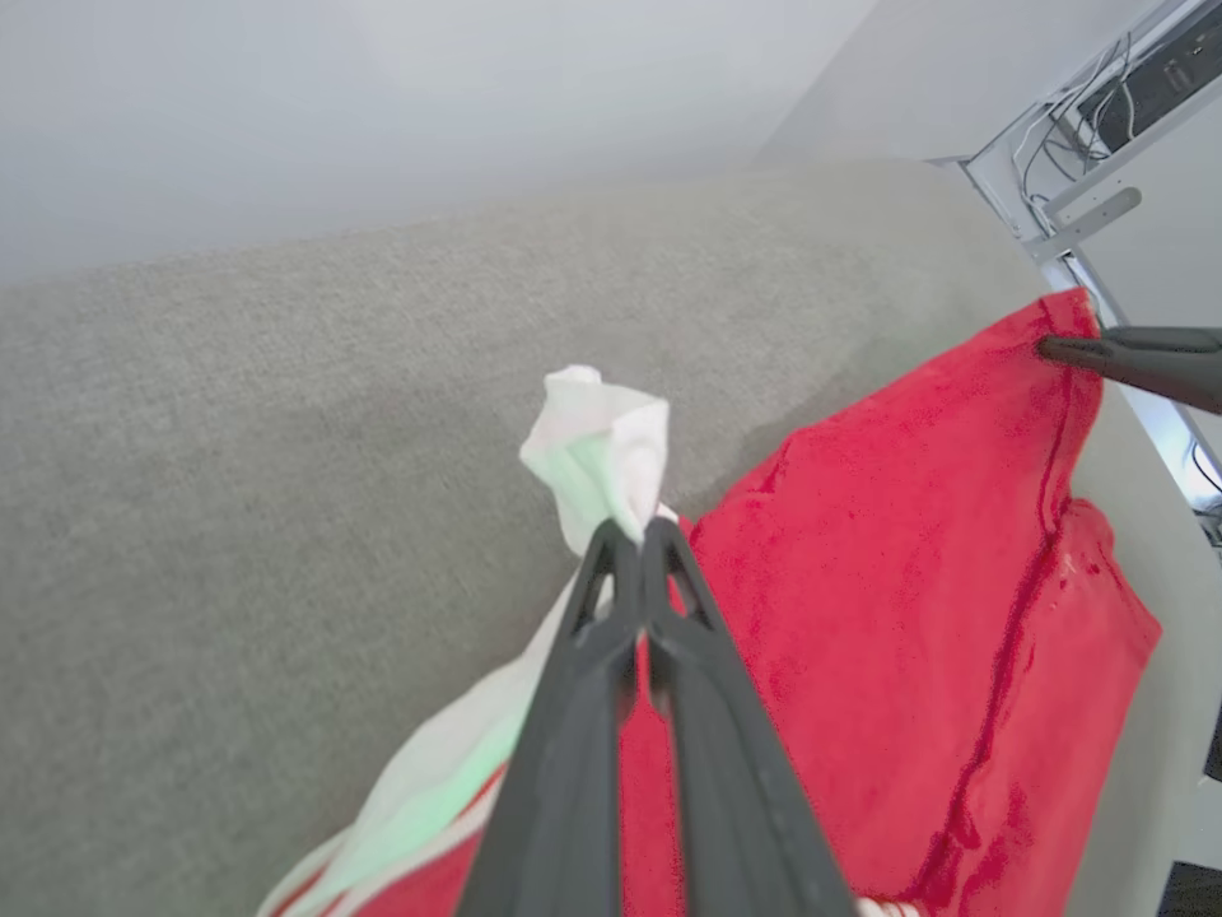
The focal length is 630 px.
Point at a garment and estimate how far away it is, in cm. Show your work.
Pixel: (946, 632)
Opposite edges: (874, 395), (1082, 846)
Size in pixels = √((1082 - 874)² + (846 - 395)²) = 497 px
Physical size ≈ 24.1 cm
Depth = focal length · physical size / size in pixels = 630 · 24.1 / 497 = 30.5 cm
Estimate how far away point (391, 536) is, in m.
0.208
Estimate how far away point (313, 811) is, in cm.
16.8
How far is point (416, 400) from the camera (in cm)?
23.3
